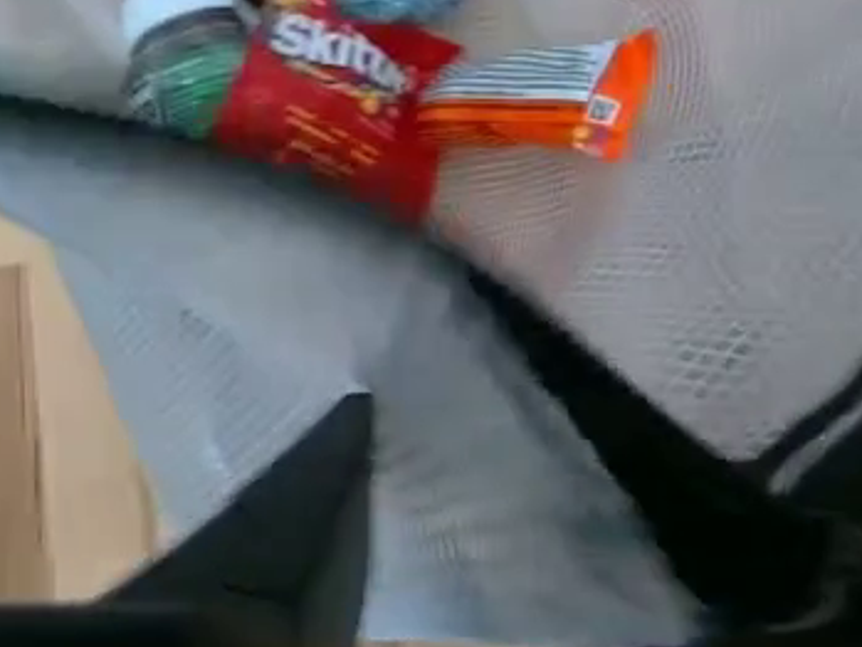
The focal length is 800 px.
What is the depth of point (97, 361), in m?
0.306
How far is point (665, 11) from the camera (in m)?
0.284
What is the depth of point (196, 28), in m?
0.244
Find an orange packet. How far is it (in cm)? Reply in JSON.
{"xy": [527, 92], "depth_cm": 23.0}
